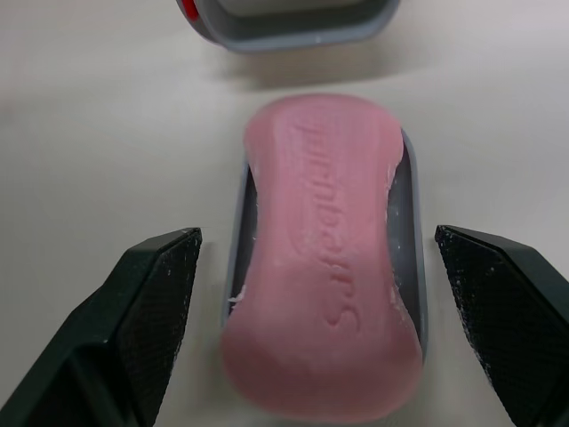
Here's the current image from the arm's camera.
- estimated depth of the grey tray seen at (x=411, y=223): 4.1 in
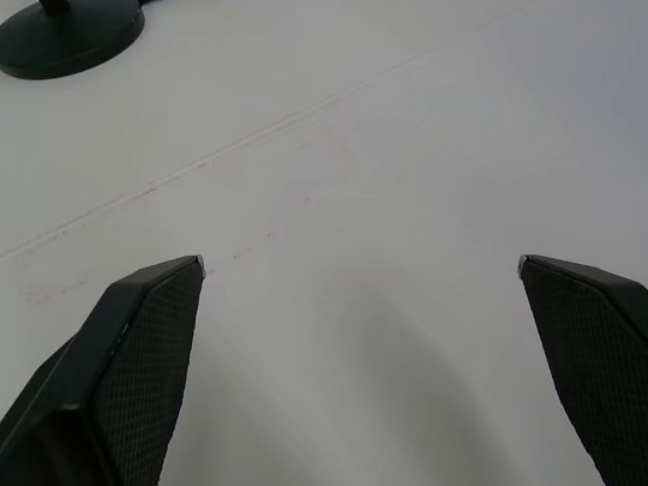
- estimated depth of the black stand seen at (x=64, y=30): 11.4 in
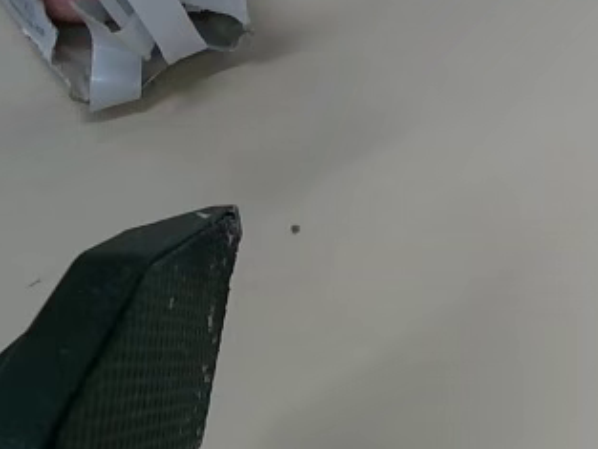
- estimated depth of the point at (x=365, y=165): 6.7 in
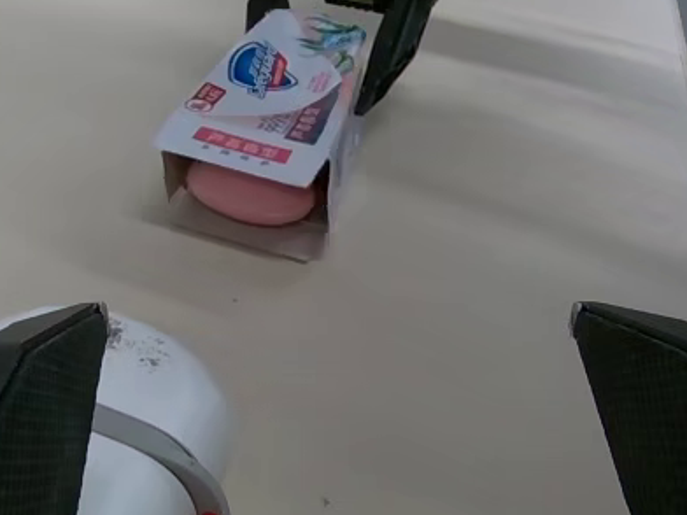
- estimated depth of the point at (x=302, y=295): 9.1 in
